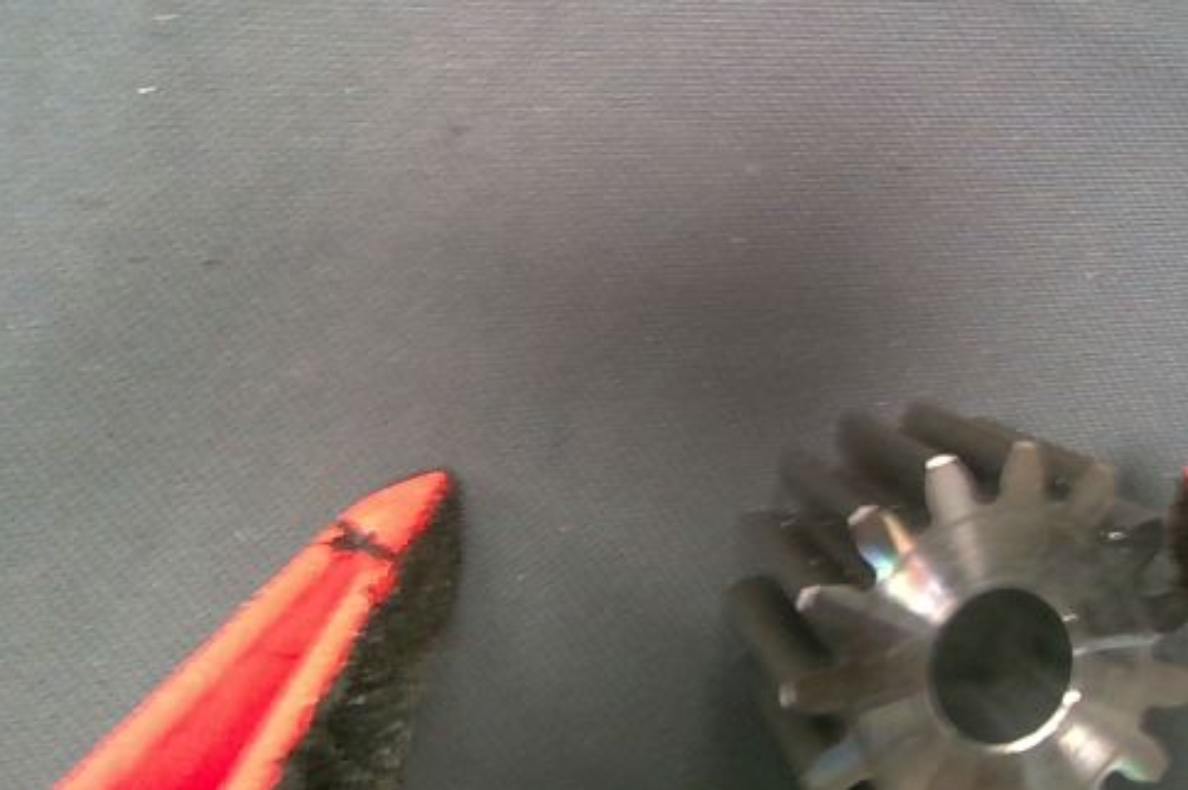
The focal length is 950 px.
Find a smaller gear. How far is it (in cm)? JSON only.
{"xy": [980, 666], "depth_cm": 8.4}
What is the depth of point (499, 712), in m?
0.104
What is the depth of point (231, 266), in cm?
9.7
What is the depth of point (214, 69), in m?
0.096
